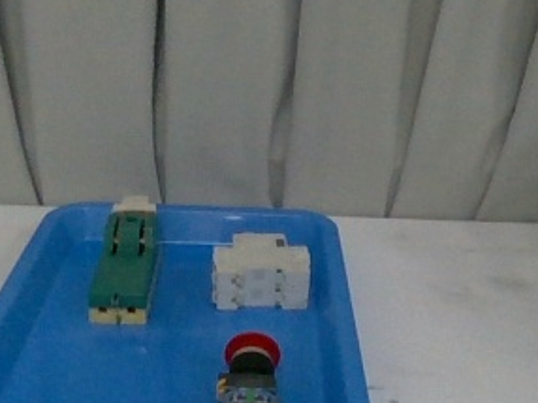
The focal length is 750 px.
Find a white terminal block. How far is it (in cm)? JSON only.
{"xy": [258, 270], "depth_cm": 58.4}
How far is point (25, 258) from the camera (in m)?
0.61
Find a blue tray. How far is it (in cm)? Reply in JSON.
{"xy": [91, 396], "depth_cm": 50.7}
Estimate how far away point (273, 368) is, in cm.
49.0
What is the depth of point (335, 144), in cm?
69.5
